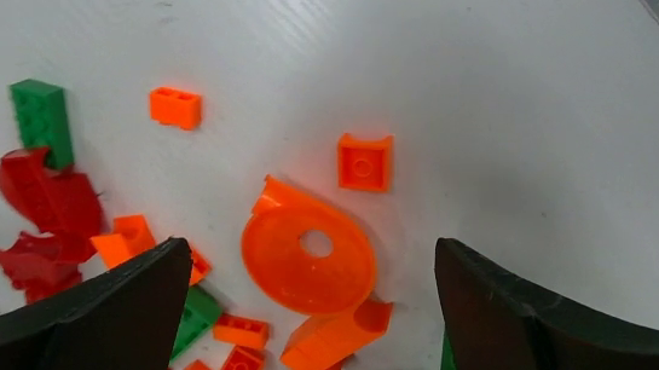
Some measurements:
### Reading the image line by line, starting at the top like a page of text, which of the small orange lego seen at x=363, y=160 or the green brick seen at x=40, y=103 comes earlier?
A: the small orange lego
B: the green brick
B

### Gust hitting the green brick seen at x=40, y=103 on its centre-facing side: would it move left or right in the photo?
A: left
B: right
A

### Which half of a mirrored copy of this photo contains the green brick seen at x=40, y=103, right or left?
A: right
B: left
A

